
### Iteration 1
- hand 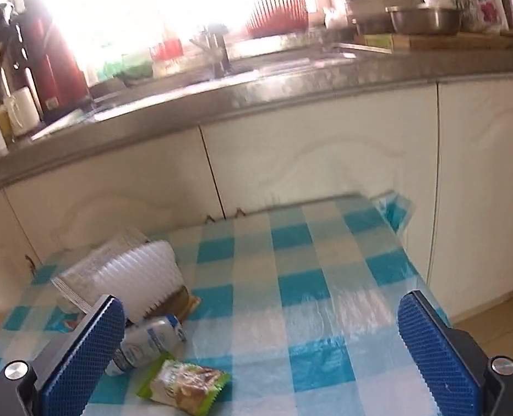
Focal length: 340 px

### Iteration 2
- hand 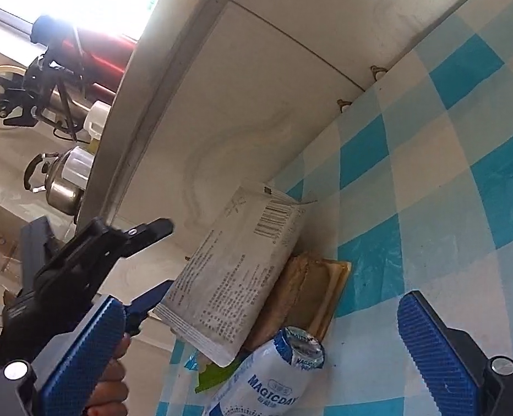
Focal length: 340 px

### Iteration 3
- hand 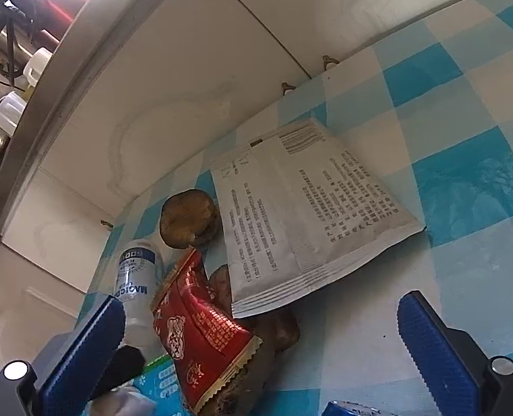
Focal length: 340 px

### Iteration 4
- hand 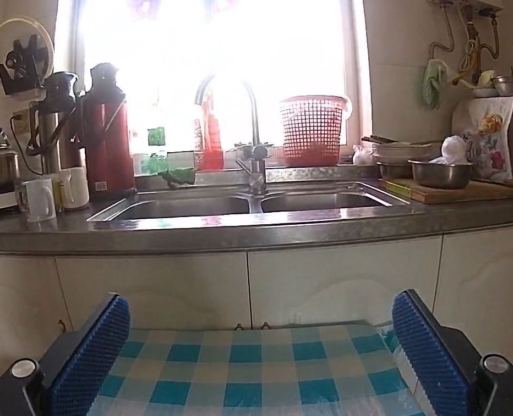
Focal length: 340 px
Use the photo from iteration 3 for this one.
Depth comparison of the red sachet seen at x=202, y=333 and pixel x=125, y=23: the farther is pixel x=125, y=23.
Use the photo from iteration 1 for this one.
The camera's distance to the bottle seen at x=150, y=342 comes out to 12.1 inches.
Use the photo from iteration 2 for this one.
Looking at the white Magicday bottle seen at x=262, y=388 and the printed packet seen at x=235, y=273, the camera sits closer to the white Magicday bottle.
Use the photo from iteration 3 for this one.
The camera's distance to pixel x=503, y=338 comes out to 3.6 inches.
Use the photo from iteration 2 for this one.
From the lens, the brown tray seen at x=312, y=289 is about 8.2 inches away.
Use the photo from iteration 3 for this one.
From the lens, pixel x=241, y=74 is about 13.1 inches away.
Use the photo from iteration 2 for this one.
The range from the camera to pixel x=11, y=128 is 40.9 inches.
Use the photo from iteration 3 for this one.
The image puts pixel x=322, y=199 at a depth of 7.0 inches.
